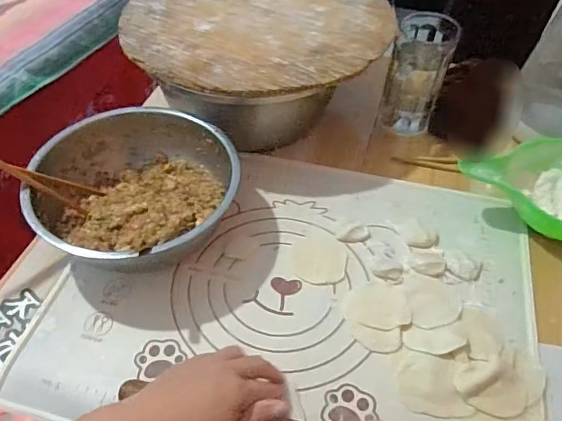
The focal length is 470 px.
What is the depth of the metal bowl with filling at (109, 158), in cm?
54.5
